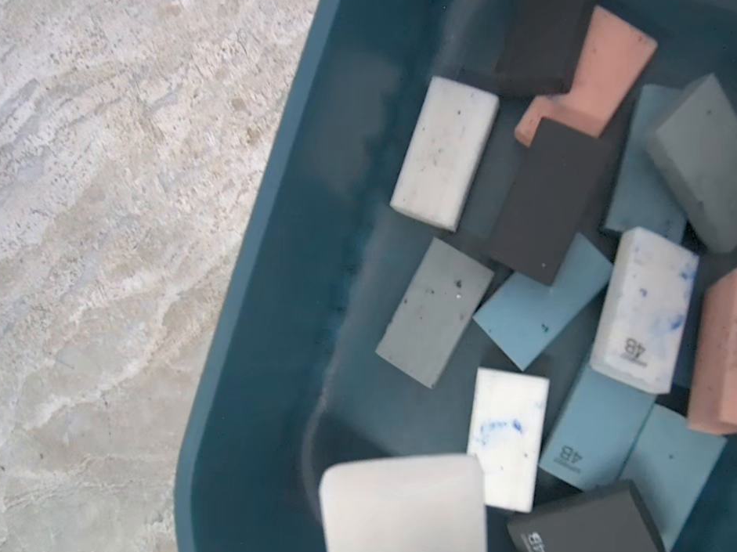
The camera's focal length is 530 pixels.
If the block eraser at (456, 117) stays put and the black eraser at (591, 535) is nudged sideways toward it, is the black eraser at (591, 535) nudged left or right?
left
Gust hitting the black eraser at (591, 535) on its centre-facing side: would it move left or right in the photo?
right
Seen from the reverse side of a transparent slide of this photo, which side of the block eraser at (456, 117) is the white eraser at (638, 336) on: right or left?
left
